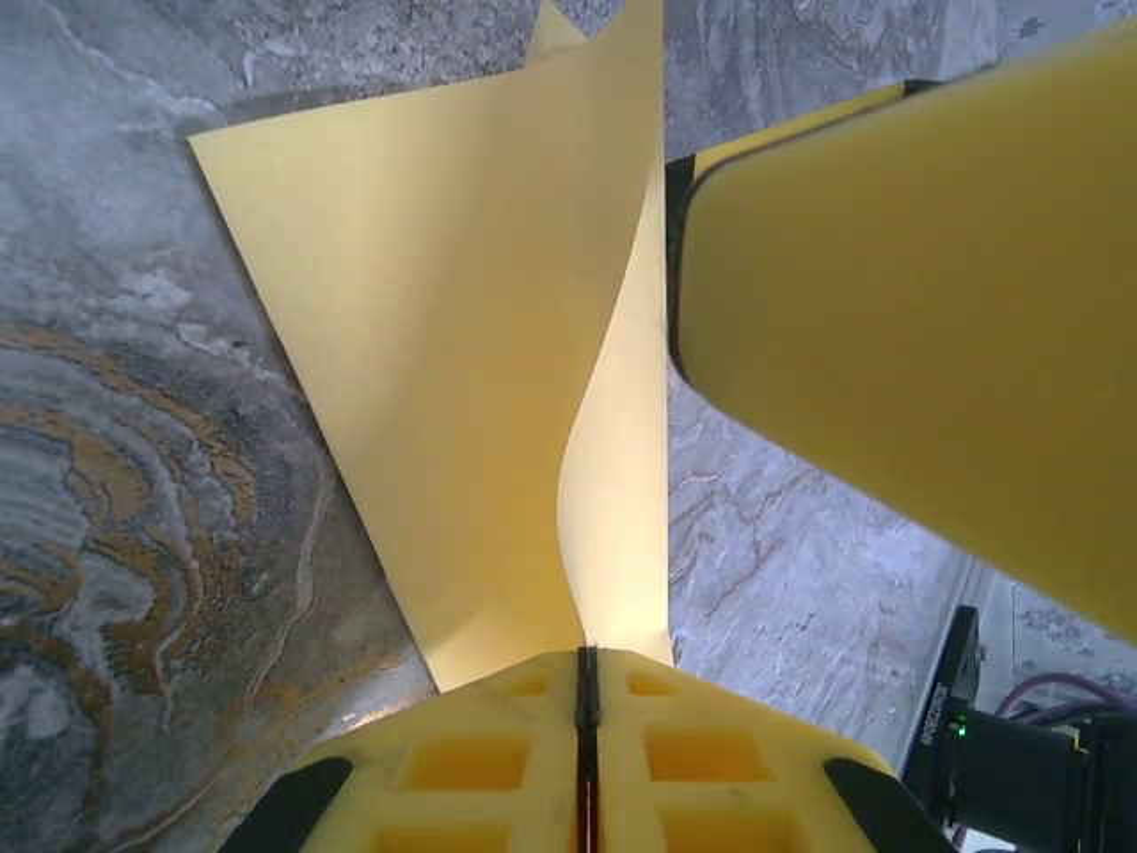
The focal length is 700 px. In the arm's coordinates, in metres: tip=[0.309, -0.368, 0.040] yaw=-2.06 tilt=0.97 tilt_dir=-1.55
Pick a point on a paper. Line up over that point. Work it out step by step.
Paper: pixel (452, 244)
Going straight down, the gripper lands at: (474, 653)
Offset right in the image ~ -0.007 m
Offset up in the image ~ 0.060 m
Image right, in the arm's axes = (cos(yaw), sin(yaw)) = (cos(-2.06), sin(-2.06)) = (-0.470, -0.883)
Image up, in the arm's axes = (-sin(yaw), cos(yaw)) = (0.883, -0.470)
Move = offset right * image right + offset up * image up = -0.007 * (-0.470, -0.883) + 0.060 * (0.883, -0.470) = (0.056, -0.022) m
New position = tip + move = (0.309, -0.368) + (0.056, -0.022) = (0.365, -0.390) m
Length of the move = sqrt(0.056**2 + (-0.022)**2) = 0.060 m
Lined up already (within 0.02 m)? 0.060 >= 0.02, so no
